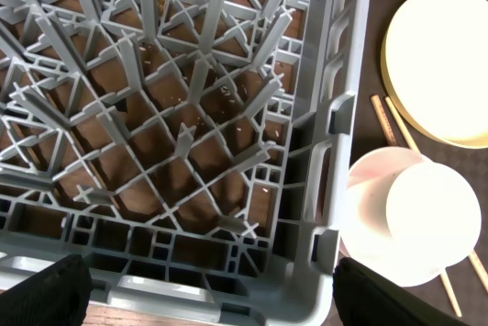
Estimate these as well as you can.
Laterally, the grey rack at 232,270 lies away from the gripper tips by 1.9 cm to the right.
The chopstick at 479,267 lies to the gripper's right.
The chopstick at 479,267 is at a depth of 31.3 cm.
